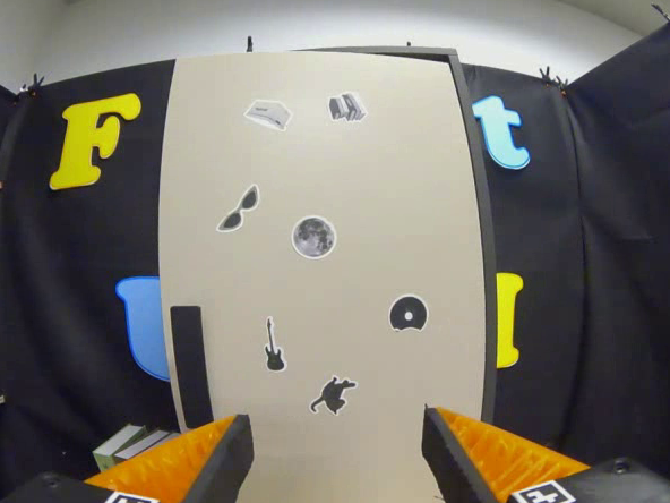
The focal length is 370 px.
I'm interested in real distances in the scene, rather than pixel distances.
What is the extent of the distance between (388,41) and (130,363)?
4.246ft

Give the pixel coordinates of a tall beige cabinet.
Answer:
[324, 289]

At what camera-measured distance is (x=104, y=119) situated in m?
0.806

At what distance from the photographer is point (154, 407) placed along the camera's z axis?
74.6cm

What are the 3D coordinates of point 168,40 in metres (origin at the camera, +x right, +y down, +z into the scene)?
(-0.535, -0.783, 0.921)

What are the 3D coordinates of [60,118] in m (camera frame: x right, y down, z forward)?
(-0.782, -0.441, 0.779)

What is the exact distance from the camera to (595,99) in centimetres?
85.4

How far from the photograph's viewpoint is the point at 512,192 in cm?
97.1

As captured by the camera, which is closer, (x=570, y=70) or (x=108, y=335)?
(x=108, y=335)

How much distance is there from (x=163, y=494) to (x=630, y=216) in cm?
116.1

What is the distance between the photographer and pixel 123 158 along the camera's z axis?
2.627 feet

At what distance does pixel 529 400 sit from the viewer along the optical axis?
957mm

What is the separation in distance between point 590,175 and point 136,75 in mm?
1401

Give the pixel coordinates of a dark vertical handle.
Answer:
[189, 363]

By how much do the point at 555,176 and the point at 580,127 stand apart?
245 millimetres

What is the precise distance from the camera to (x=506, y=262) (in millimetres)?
967

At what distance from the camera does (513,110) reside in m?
0.986

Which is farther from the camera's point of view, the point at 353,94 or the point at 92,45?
the point at 92,45

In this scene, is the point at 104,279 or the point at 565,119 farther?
the point at 565,119
